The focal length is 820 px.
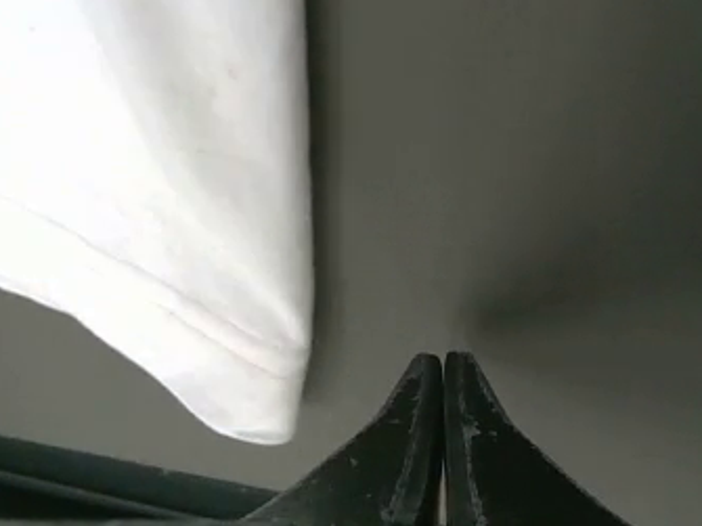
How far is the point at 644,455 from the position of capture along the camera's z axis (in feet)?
0.489

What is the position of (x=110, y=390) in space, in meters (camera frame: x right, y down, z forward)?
(-0.065, 0.035, 0.237)

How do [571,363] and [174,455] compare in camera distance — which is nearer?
[571,363]

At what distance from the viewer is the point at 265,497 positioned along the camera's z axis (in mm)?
224

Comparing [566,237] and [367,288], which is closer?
[566,237]

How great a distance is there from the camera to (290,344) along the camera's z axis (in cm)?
18.0

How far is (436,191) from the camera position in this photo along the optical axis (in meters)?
0.145

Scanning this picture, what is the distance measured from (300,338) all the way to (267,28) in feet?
0.218

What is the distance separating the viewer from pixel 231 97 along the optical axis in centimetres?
15.3

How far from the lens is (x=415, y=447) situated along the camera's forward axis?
0.319ft

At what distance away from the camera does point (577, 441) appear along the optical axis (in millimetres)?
156

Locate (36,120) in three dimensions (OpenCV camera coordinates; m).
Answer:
(-0.066, -0.030, 0.184)

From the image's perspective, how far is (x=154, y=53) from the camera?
157mm

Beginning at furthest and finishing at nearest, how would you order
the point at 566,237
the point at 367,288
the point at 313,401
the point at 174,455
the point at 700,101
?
the point at 174,455
the point at 313,401
the point at 367,288
the point at 566,237
the point at 700,101

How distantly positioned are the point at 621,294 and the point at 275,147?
6.8 centimetres

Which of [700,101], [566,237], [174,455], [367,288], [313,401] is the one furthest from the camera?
[174,455]

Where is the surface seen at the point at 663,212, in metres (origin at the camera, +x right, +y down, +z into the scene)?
(0.049, -0.008, 0.124)

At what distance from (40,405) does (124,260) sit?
0.090 m

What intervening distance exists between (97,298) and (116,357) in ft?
0.081

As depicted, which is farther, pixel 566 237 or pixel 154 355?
pixel 154 355

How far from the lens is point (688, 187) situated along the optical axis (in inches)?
4.70
